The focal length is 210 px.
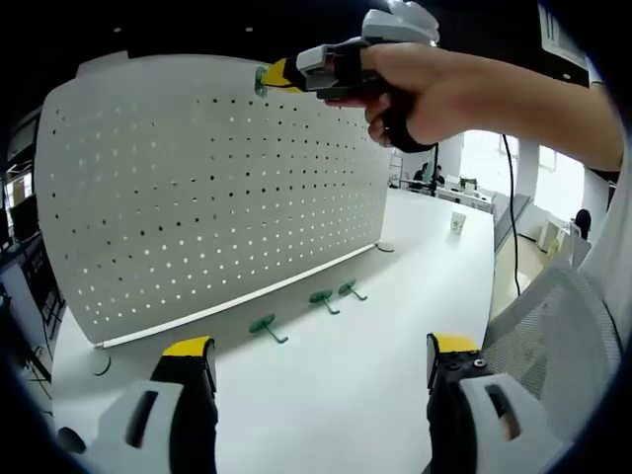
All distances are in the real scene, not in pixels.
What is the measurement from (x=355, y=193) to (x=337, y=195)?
0.063m

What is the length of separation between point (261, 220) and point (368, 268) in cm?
27.1

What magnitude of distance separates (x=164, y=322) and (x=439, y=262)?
2.065 ft

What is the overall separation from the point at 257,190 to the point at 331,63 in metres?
0.202

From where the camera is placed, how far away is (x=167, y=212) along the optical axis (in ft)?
0.674

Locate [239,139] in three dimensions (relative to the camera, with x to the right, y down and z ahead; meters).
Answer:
(-0.107, -0.136, 0.241)

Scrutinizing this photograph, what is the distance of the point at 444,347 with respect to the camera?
0.079 m

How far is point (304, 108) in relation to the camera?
28.8 cm

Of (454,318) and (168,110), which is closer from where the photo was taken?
(168,110)

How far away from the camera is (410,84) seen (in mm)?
108

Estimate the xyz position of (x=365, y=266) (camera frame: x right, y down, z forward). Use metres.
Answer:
(0.108, 0.057, 0.476)

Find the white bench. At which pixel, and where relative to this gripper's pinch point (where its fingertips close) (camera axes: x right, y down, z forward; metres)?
(374,325), offset (0.088, 0.078, 0.172)

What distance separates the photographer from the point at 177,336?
0.231m

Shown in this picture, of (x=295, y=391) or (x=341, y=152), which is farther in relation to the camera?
(x=341, y=152)

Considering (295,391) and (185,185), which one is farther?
(185,185)

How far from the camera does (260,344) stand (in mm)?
251

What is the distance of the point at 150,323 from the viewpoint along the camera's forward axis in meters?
0.217

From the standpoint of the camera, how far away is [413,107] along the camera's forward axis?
4.97 inches
